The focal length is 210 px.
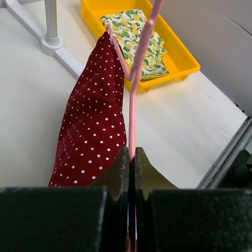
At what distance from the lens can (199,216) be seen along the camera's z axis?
0.030 metres

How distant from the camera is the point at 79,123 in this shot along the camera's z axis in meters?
0.280

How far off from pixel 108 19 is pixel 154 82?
0.273m

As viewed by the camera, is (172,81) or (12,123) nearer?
(12,123)

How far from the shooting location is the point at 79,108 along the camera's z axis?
29.0 cm

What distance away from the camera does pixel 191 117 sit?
592 mm

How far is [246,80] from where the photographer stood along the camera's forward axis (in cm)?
68.1

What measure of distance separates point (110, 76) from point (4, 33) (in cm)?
41.6

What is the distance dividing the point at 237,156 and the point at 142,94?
1.065 ft

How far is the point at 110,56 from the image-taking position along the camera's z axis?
31.0 cm

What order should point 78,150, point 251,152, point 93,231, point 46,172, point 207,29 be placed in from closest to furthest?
1. point 93,231
2. point 78,150
3. point 46,172
4. point 251,152
5. point 207,29

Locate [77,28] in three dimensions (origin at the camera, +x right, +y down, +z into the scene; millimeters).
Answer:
(-149, -298, 628)

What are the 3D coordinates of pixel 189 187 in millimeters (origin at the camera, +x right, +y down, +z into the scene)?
(152, 146, 482)

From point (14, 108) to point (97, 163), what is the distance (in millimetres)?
314

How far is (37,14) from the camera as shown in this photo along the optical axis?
60.5 centimetres

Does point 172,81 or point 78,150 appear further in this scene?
point 172,81

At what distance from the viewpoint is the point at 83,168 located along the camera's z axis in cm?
23.2

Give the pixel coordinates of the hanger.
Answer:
[132,105]
